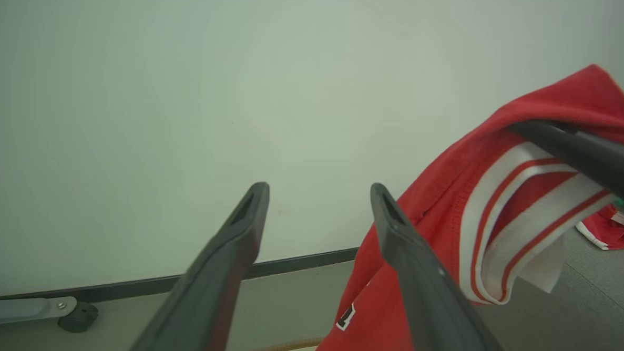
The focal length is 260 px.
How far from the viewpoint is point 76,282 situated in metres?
0.498

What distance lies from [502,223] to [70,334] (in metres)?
0.728

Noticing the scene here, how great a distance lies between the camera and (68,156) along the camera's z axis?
39.1 centimetres

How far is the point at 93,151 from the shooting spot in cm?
39.9

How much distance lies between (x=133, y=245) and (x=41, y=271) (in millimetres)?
176

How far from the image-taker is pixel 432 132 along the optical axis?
0.604 metres

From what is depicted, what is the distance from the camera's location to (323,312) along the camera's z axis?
0.597 m

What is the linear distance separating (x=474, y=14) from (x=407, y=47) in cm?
15.9

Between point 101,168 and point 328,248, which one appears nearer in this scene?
point 101,168

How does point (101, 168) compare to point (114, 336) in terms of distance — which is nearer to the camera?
point (101, 168)

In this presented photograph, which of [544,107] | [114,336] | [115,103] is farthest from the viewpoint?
[114,336]

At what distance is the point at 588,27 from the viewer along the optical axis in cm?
58.5

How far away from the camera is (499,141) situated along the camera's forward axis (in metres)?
0.129

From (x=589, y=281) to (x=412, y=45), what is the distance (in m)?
0.502

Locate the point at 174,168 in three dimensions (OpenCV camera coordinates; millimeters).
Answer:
(-246, -12, 456)

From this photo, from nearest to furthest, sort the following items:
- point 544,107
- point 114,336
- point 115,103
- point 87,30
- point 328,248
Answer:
point 544,107
point 87,30
point 115,103
point 114,336
point 328,248

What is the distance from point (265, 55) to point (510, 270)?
1.365ft

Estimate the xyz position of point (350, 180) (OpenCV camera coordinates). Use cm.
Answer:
(9.4, 1.3, 60.1)

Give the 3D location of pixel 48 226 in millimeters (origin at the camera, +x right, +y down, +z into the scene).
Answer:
(-466, 89, 428)

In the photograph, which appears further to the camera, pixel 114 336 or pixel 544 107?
pixel 114 336

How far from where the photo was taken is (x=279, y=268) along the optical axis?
0.663m

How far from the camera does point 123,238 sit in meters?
0.486

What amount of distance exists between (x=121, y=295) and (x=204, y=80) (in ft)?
1.656
